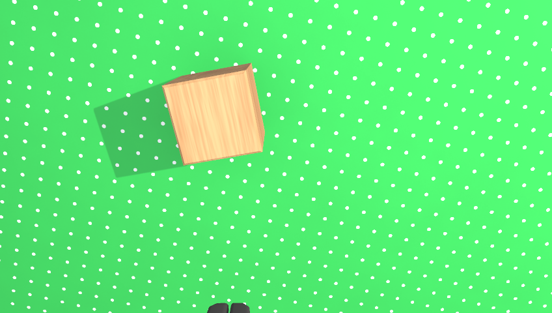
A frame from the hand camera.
Operator: How far do I need to slide sideways to line up with the spot at (x=201, y=300), in centimetres?
Robot: left by 4.5
Operator: In this image, how far are the gripper's fingertips from the block, in centimetres? Digits only.
Robot: 11.7
Operator: To get my fingers lined up with the spot at (x=450, y=231), which way and how far do I move sideways, in centimetres?
Robot: right by 13.6
Operator: how far in front of the tool tip is the spot at (x=73, y=96), along the approach
(in centimetres) Digits only.
Robot: 15.6
Operator: which direction should the robot hand go, and how much, to face the spot at (x=73, y=96) straight on
(in centimetres)
Robot: left by 11.8; up by 2.8
Operator: What distance along the pointing axis separates the jaws from the spot at (x=450, y=231), in centimetres? Digits only.
Robot: 15.3
